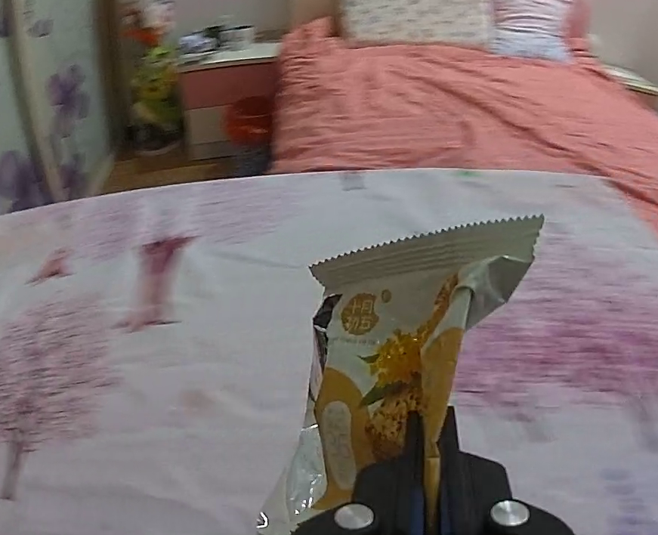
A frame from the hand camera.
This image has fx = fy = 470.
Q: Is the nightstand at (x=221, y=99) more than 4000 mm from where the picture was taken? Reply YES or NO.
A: NO.
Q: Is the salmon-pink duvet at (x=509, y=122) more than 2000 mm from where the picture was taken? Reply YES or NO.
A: NO.
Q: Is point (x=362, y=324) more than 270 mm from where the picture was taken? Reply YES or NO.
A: NO.
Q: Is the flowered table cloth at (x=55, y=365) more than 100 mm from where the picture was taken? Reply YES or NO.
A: YES.
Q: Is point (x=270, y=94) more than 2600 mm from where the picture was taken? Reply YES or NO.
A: NO.
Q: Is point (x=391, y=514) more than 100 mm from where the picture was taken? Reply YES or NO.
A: NO.
